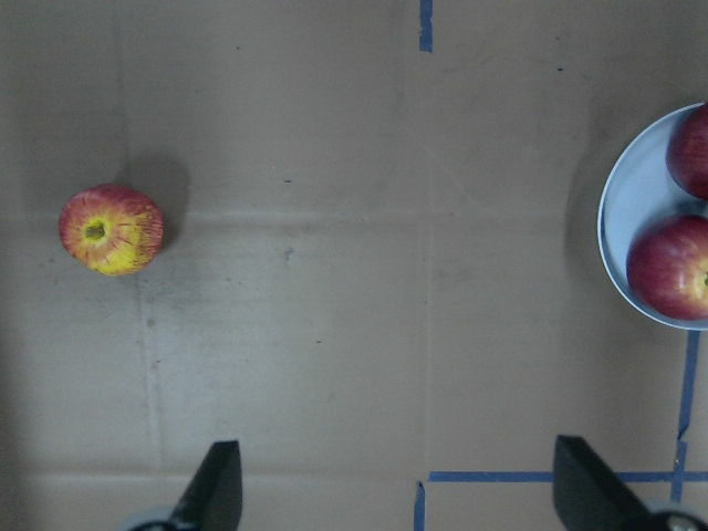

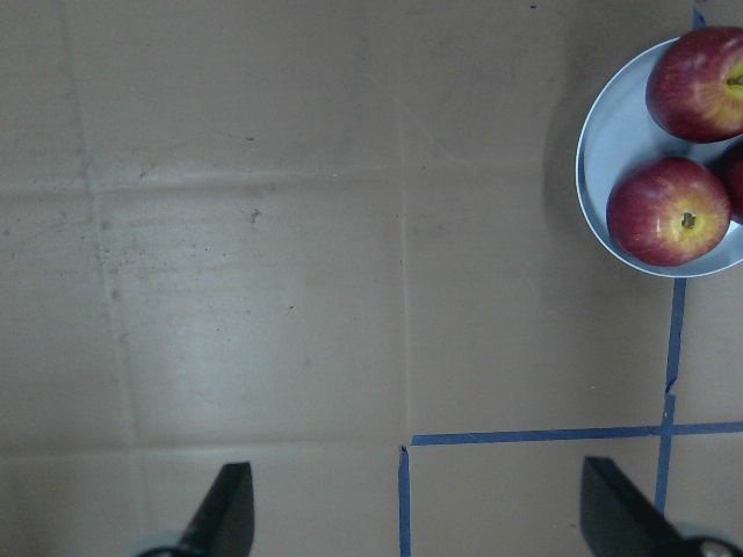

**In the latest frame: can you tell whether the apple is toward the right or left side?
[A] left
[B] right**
[B]

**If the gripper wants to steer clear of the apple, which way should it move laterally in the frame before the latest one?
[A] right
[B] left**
[A]

